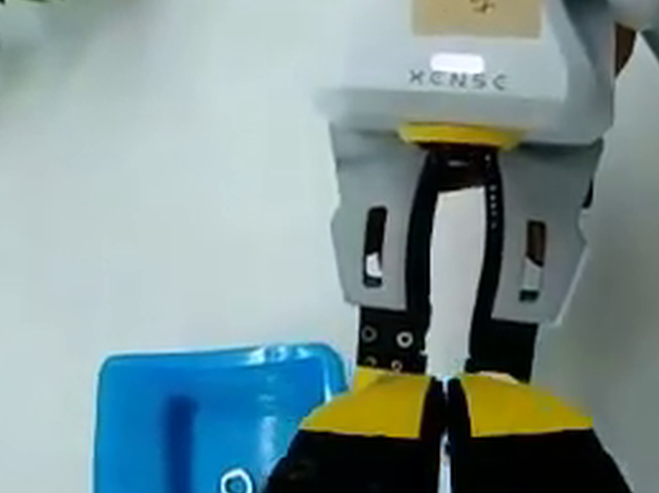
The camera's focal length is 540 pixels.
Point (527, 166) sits 15 cm from the camera.
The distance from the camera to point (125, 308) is 32 cm.
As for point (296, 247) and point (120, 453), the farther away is point (296, 247).
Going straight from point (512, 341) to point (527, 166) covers 6 cm.
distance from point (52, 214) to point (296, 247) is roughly 22 cm
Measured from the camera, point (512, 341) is 17 cm away.
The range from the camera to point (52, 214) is 39 cm.
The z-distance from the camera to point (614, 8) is 9 cm.
